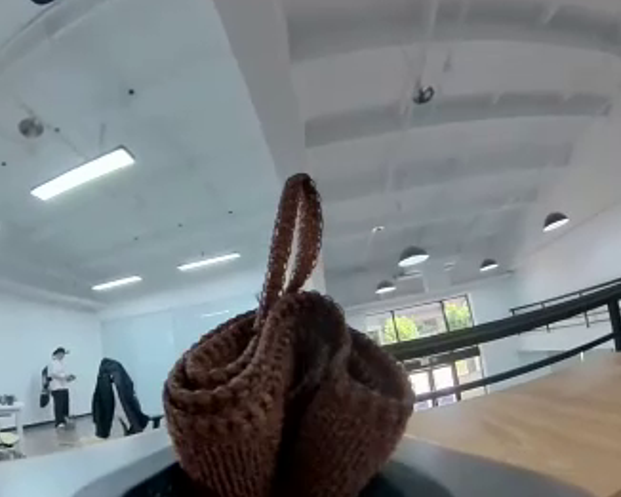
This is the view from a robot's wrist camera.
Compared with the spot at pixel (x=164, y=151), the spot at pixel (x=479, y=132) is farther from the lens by 75 centimeters.
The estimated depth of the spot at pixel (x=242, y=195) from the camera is 497 centimeters.
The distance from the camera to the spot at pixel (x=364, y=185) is 521 centimeters.
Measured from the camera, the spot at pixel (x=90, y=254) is 530 centimeters away.
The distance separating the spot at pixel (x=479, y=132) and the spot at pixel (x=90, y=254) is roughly 786 centimeters.
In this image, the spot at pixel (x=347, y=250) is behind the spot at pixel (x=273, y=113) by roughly 591 centimeters.
